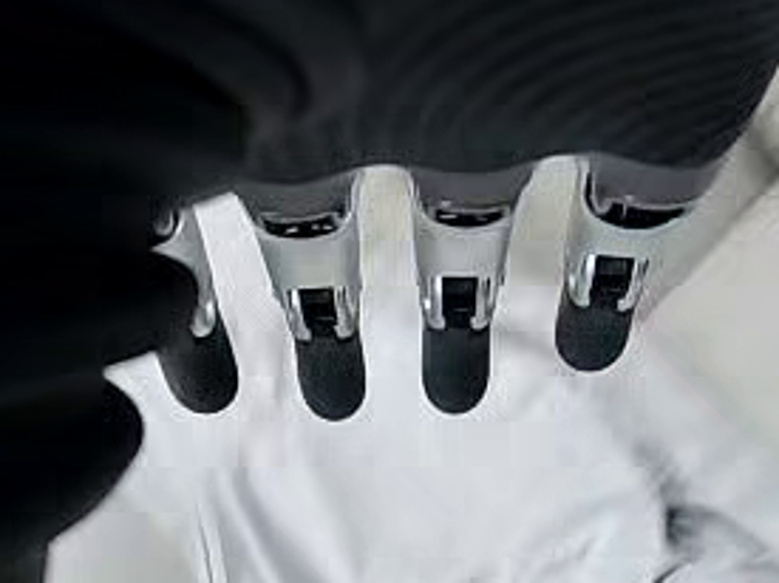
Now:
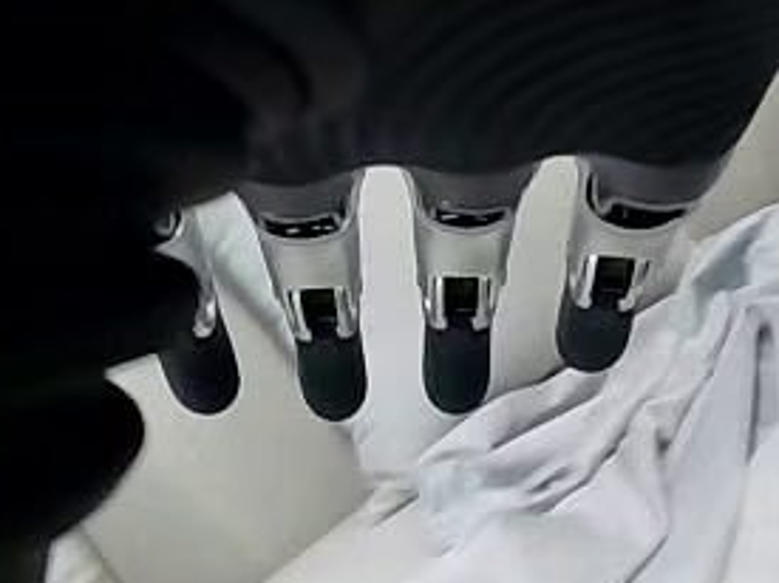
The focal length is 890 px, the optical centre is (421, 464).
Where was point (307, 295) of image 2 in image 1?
on the gripper
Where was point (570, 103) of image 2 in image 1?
on the gripper
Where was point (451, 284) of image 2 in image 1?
on the gripper
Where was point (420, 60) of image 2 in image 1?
on the gripper
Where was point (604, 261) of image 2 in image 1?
on the gripper
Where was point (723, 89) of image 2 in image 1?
on the gripper
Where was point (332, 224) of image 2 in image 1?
on the gripper
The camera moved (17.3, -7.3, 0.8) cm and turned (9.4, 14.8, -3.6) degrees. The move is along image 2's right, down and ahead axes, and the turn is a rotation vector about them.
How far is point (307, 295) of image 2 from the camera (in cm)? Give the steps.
In image 1: it moves with the camera, so can't triangulate
Estimated depth ≈ 15.8 cm
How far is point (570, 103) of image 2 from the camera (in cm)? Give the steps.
In image 1: it moves with the camera, so can't triangulate
Estimated depth ≈ 7.9 cm
